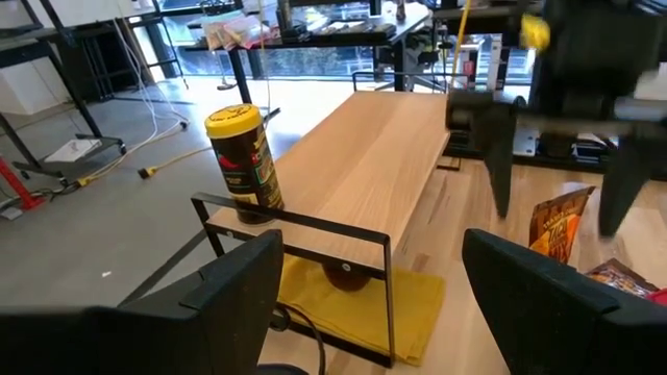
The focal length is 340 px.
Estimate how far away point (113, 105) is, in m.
3.867
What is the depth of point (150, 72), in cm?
392.5
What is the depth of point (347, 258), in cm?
28.5
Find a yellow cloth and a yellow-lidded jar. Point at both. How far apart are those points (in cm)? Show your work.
Yellow cloth: at (346, 313), depth: about 40.3 cm
Yellow-lidded jar: at (235, 129), depth: about 27.6 cm
Gap in the image plane: about 21.8 cm
Depth gap = 40.3 - 27.6 = 12.7 cm
Straight-line distance = sqrt(gap in the image plane^2 + depth gap^2) = sqrt(21.8^2 + 12.7^2) = 25.2 cm
